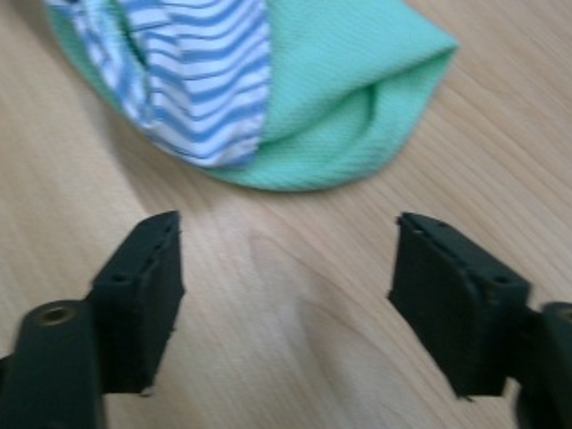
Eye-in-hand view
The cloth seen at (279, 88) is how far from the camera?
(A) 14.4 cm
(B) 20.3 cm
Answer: A
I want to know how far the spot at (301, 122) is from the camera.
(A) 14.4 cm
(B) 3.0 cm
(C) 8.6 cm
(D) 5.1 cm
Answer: A
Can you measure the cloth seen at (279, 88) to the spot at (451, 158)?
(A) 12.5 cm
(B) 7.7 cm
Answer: B
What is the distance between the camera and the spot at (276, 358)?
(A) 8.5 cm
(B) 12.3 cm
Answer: B
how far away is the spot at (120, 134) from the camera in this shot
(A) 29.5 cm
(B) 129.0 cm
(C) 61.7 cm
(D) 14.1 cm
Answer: D
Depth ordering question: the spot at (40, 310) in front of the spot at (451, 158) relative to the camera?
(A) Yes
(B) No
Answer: A
